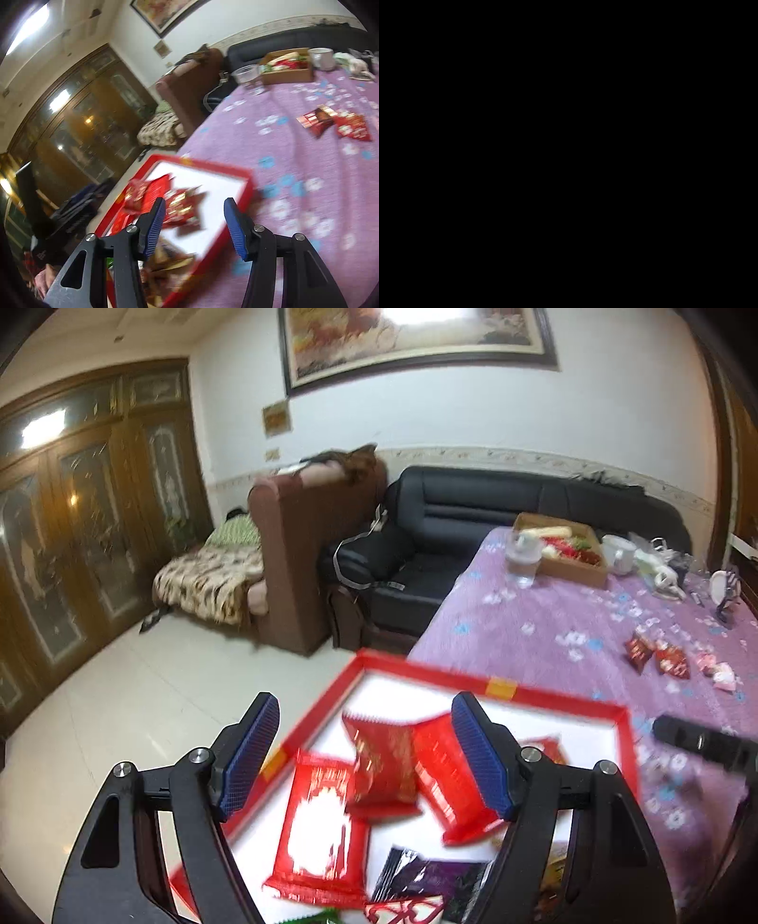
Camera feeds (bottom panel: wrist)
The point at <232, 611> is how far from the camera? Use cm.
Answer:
about 151.7 cm
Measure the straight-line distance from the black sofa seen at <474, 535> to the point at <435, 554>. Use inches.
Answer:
about 9.3 in
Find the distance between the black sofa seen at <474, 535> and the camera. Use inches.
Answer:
about 52.8 in
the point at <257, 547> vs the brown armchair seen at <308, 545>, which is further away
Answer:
the point at <257, 547>
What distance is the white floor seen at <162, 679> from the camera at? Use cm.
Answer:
about 145.0 cm
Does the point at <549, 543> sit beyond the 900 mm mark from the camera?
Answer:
no
